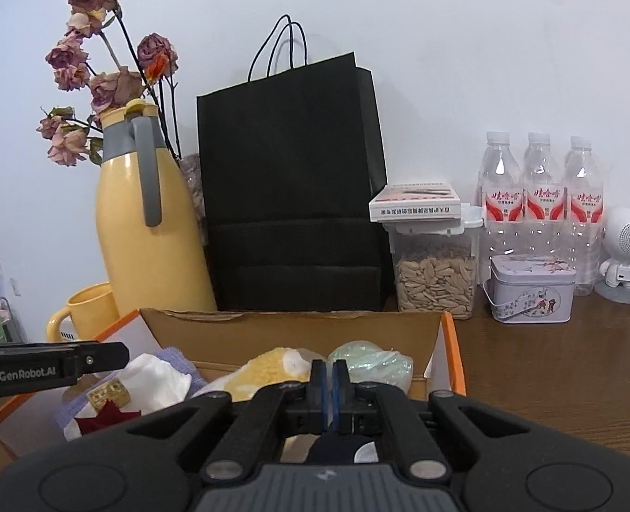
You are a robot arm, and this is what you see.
- What's the distance to the point at 252,60 from the camera position, in cm?
- approximately 51.8 cm
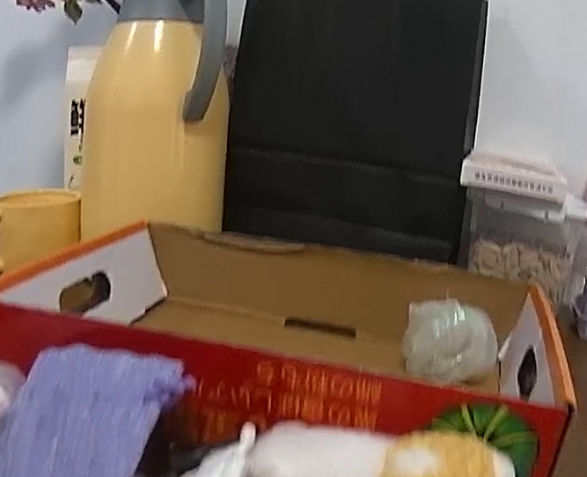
- What's the distance to the point at 161,362 from the camera position, in cm?
- approximately 29.1 cm
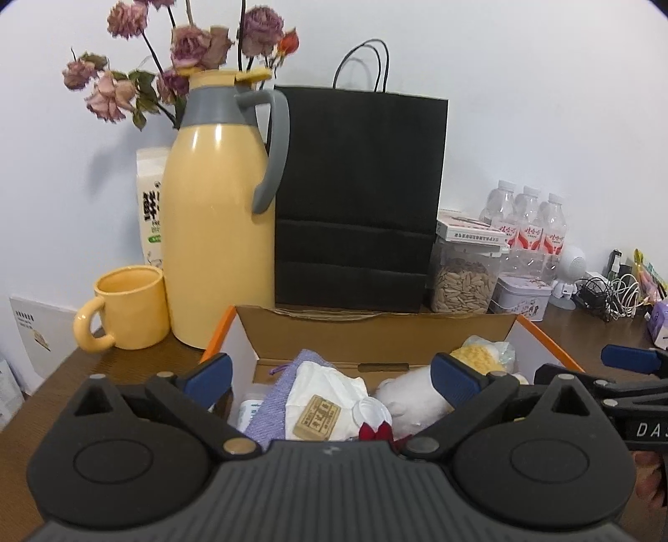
- What's the distance to the point at 436,282 from the camera position, in cm?
- approximately 47.1 cm
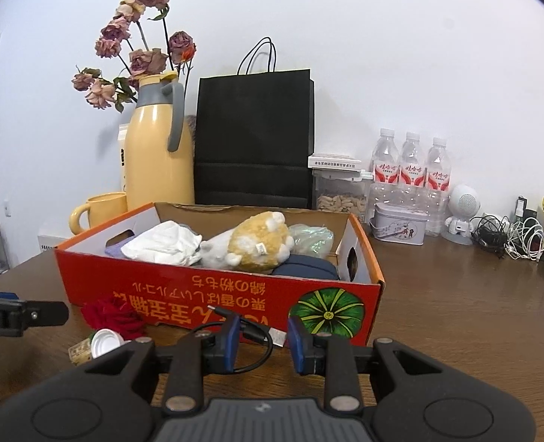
- What's the distance to the point at 169,302 from the camera position, in cm?
- approximately 22.4 cm
